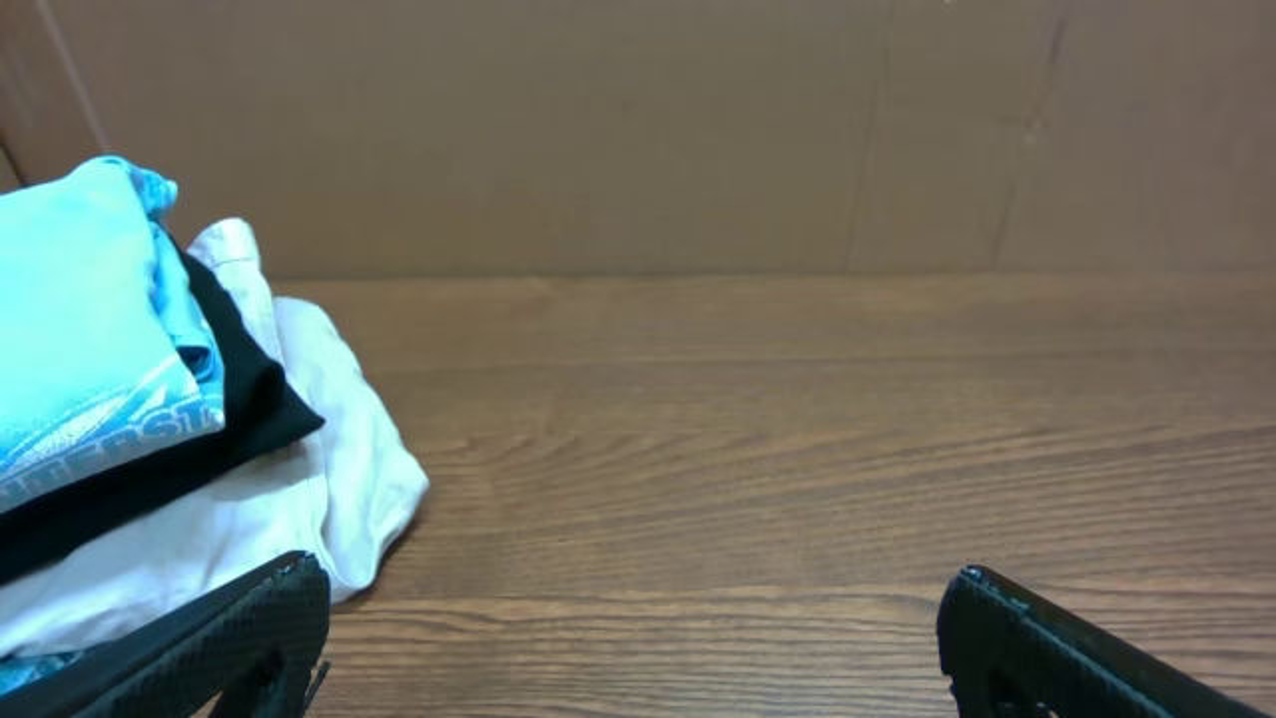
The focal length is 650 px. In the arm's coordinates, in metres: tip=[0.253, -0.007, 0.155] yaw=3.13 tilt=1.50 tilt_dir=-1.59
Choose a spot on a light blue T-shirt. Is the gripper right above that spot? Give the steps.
Light blue T-shirt: pixel (108, 348)
Where the gripper would land: below the image
Gap right in the image ≈ -0.190 m
Gap up in the image ≈ 0.135 m
Image right, in the arm's axes = (cos(yaw), sin(yaw)) = (cos(3.13), sin(3.13)) = (-1.000, 0.012)
Image up, in the arm's axes = (-sin(yaw), cos(yaw)) = (-0.012, -1.000)
Move = gap right × image right + gap up × image up = -0.190 × (-1.000, 0.012) + 0.135 × (-0.012, -1.000) = (0.188, -0.137) m
New position = tip + move = (0.253, -0.007) + (0.188, -0.137) = (0.441, -0.144) m
Distance to move = √(0.188² + (-0.137)²) = 0.233 m
Lined up (within 0.02 m)? 0.233 ≥ 0.02, so no
